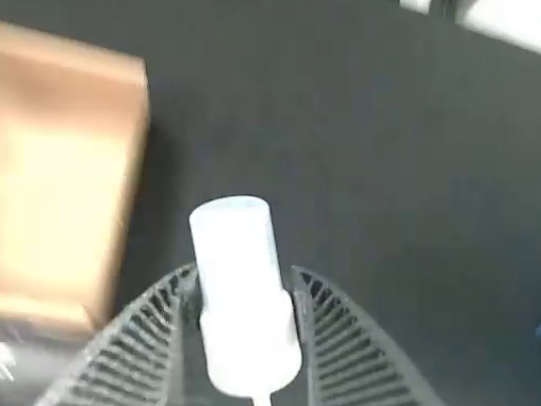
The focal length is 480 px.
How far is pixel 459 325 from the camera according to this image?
335mm

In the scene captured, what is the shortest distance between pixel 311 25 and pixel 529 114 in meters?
0.193

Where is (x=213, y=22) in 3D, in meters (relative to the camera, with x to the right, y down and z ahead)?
(-0.044, -0.139, 0.376)

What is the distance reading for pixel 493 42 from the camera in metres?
0.414

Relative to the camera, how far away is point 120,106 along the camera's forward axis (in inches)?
12.83

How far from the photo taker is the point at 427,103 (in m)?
0.386

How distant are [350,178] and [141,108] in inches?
6.12

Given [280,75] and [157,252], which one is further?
[280,75]

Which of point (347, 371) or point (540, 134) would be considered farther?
point (540, 134)

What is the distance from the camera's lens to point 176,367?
0.307 feet

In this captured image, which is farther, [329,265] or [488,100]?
[488,100]

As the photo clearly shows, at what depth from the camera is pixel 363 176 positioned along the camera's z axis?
358 mm

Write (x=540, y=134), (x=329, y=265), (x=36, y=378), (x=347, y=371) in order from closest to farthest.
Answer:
(x=347, y=371) < (x=36, y=378) < (x=329, y=265) < (x=540, y=134)

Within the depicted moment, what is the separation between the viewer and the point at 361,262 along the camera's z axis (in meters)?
0.338

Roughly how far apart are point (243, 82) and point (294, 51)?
0.166ft

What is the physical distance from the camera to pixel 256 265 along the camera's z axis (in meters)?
0.114

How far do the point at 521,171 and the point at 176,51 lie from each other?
0.282 m

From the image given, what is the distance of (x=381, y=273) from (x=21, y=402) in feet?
0.777

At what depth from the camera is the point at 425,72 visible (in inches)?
15.49

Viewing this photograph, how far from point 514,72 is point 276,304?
0.379 meters

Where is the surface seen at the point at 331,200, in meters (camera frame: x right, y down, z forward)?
(0.044, -0.002, 0.348)

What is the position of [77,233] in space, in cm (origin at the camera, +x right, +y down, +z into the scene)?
(-12.2, 2.0, 30.7)

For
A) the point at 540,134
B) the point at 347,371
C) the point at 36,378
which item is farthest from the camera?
the point at 540,134
